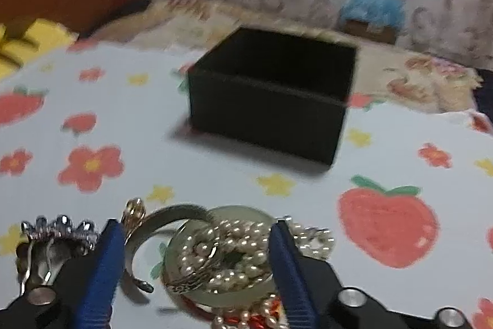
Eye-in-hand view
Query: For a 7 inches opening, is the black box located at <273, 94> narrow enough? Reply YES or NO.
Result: YES
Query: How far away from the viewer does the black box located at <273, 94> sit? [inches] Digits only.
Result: 9.9
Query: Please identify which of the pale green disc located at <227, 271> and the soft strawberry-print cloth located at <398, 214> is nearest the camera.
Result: pale green disc
